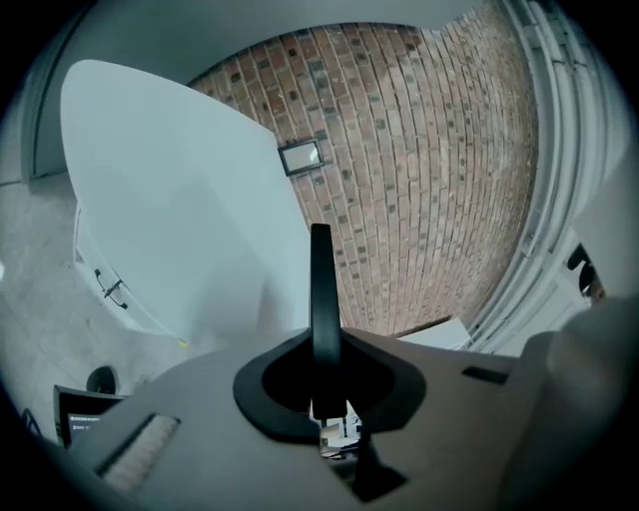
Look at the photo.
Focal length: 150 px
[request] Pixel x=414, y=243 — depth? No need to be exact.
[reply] 77 centimetres
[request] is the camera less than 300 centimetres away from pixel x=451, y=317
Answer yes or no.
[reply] Yes
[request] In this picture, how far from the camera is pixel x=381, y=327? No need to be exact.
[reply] 127 centimetres
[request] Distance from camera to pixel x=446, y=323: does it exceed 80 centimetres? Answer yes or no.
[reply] Yes
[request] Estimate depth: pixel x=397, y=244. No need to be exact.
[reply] 77 centimetres
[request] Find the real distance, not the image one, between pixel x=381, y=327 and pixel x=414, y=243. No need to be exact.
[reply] 91 centimetres
